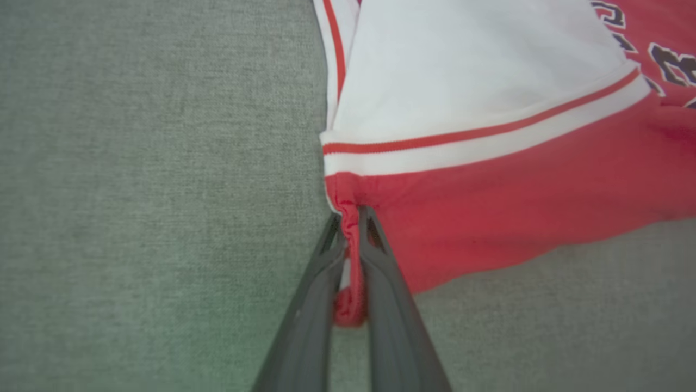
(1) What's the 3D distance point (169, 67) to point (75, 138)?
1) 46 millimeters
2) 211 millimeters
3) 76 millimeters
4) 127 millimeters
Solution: 1
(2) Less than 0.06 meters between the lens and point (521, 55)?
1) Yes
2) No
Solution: 2
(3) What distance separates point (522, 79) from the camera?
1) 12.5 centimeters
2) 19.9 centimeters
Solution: 1
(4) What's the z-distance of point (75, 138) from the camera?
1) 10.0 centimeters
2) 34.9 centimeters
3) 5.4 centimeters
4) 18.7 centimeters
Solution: 1
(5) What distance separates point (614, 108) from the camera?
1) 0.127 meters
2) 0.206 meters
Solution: 1
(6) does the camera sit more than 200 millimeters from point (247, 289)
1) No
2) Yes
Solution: 1
